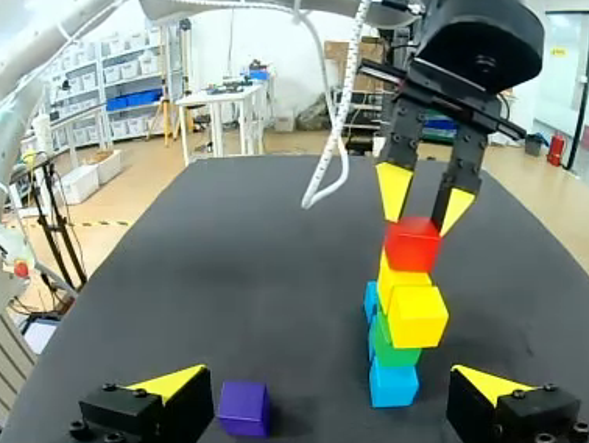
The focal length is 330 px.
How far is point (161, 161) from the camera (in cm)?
297.3
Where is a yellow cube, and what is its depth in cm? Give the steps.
Pixel: (416, 317)
Edge pixels: (416, 286), (419, 347)
Size in the image = √((419 − 416)² + (347 − 286)²) = 61 px
Real size ≈ 3.9 cm
Depth = focal length × real size ÷ size in the image = 330 × 3.9 ÷ 61 = 21.1 cm
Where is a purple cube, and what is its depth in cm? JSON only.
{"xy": [243, 411], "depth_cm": 19.1}
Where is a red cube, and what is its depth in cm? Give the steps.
Pixel: (410, 244)
Edge pixels: (385, 244), (438, 244)
Size in the image = 438 − 385 = 53 px
Real size ≈ 3.6 cm
Depth = focal length × real size ÷ size in the image = 330 × 3.6 ÷ 53 = 22.4 cm
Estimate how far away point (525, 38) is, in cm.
13.0
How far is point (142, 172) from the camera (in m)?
2.728
